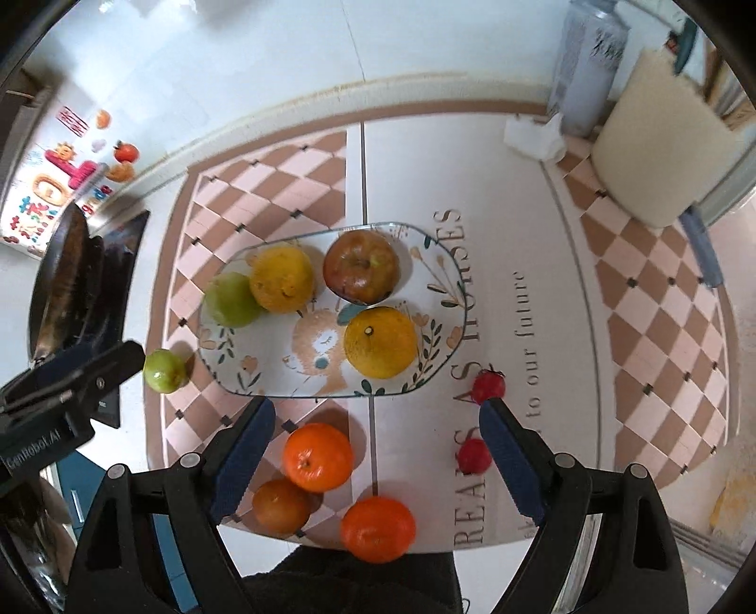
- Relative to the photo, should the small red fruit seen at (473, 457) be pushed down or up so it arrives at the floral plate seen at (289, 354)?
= up
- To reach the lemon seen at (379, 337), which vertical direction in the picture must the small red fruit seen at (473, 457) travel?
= up
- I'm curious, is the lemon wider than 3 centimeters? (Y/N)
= Y
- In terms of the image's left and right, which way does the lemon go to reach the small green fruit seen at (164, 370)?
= left
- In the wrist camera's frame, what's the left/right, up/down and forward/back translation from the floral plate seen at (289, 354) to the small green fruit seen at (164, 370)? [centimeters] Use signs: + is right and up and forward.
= [-15.7, -2.3, -1.2]
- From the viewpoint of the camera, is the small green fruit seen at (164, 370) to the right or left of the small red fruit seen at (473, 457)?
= left
